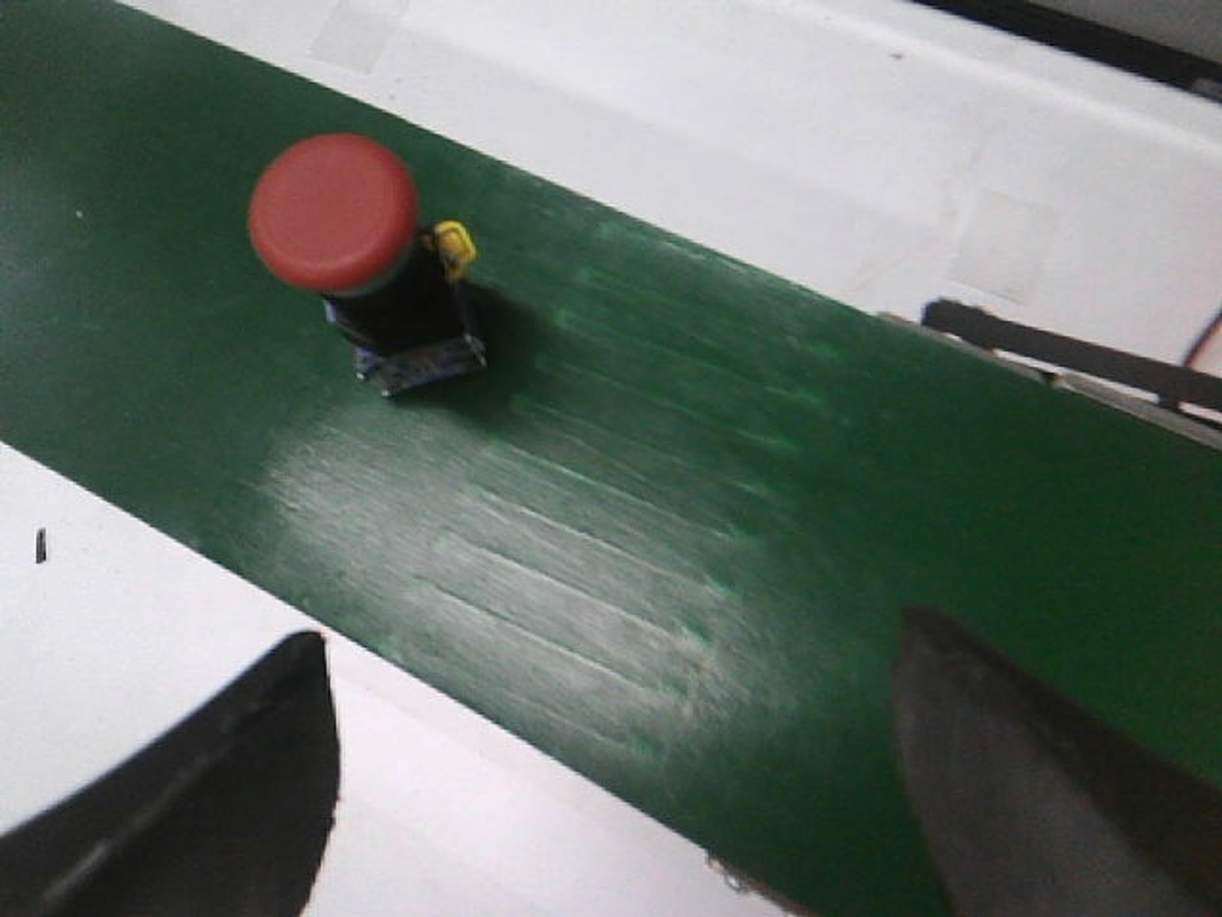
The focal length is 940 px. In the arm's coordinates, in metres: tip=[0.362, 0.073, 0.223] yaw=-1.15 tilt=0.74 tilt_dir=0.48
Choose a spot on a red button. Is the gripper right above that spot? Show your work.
Red button: pixel (333, 205)
Spot straight below the gripper: (657, 754)
Gap right in the picture ≈ -0.060 m
Gap up in the picture ≈ 0.105 m
Picture right, in the arm's axes = (cos(yaw), sin(yaw)) = (cos(-1.15), sin(-1.15)) = (0.408, -0.913)
Picture up, in the arm's axes = (-sin(yaw), cos(yaw)) = (0.913, 0.408)
Move = gap right · picture right + gap up · picture up = -0.060 · (0.408, -0.913) + 0.105 · (0.913, 0.408) = (0.071, 0.098) m
Target = tip + move = (0.362, 0.073) + (0.071, 0.098) = (0.433, 0.171) m
Distance to move = √(0.071² + 0.098²) = 0.121 m
Lined up (within 0.02 m)? 0.121 ≥ 0.02, so no
